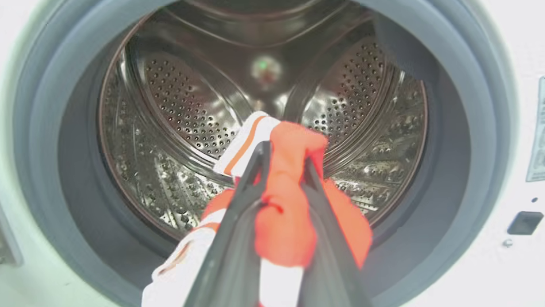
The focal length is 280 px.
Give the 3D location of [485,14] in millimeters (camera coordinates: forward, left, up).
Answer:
(138, -114, 74)

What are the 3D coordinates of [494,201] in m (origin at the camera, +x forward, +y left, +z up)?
(0.201, -0.164, -0.036)

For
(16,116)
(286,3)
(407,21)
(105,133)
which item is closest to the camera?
(407,21)

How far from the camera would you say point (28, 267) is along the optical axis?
23.6 centimetres

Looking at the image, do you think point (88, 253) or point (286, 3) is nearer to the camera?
point (88, 253)

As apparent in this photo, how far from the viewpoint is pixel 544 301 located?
0.778 ft

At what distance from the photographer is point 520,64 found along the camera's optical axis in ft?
0.499

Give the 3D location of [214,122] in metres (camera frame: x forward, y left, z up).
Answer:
(0.594, 0.122, 0.065)

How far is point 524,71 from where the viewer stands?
6.08 inches

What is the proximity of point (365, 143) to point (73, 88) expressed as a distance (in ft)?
1.725

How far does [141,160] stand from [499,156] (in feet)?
1.655

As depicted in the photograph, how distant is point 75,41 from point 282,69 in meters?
0.415

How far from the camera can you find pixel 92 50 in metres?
0.149

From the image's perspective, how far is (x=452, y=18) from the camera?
0.452 feet

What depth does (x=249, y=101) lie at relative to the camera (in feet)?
1.828

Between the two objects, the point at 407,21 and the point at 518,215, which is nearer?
the point at 407,21

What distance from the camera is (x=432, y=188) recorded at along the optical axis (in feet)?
0.809

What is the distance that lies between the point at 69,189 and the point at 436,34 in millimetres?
257

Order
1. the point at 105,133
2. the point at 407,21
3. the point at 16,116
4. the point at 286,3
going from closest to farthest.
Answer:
the point at 407,21, the point at 16,116, the point at 105,133, the point at 286,3

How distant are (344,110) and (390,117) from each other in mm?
91

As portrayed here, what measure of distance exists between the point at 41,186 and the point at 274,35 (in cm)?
41.4

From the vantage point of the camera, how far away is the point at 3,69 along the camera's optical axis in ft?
0.510
